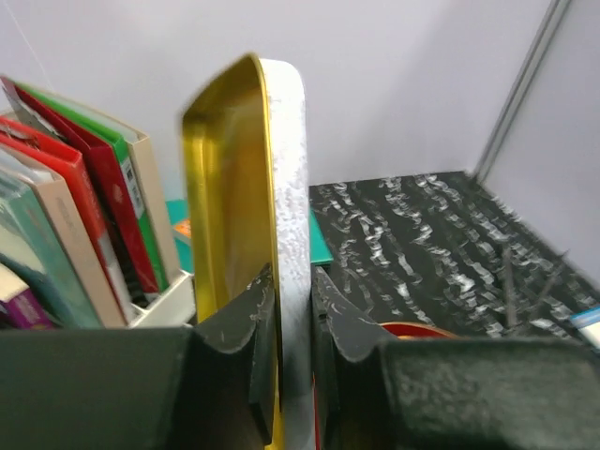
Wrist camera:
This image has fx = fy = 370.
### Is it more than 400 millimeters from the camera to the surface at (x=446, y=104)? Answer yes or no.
Yes.

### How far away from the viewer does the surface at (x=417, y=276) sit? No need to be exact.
Approx. 68 centimeters.

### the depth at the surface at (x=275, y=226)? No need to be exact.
Approx. 11 centimeters.

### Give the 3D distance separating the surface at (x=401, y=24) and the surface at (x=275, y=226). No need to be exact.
Approx. 72 centimeters.

